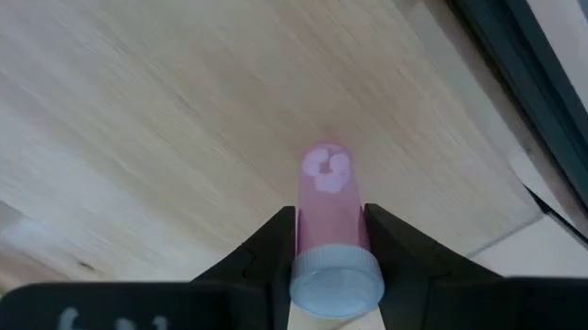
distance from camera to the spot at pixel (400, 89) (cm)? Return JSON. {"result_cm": 12.1}
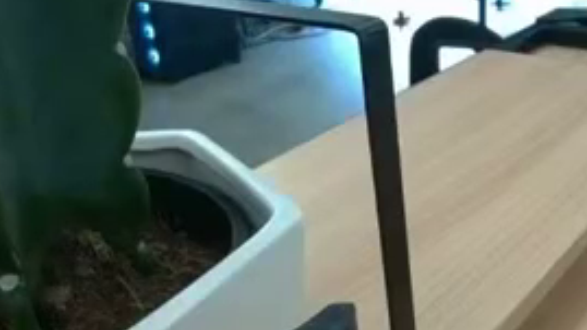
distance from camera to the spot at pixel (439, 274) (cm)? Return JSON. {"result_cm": 30.8}
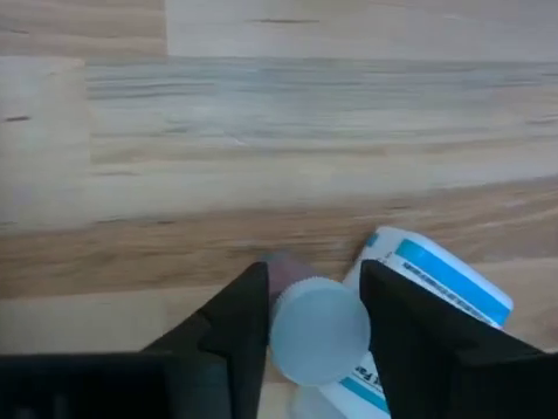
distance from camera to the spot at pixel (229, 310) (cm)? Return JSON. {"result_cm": 7.4}
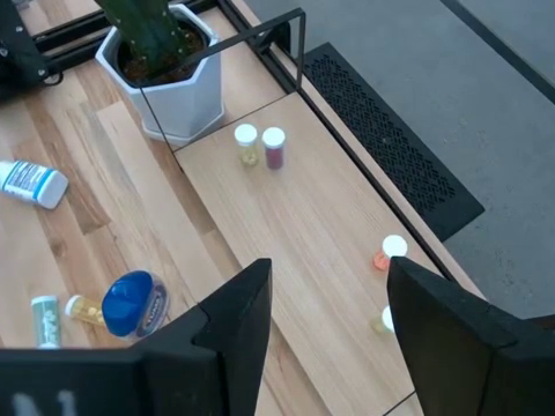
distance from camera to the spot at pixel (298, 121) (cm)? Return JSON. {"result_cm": 52.7}
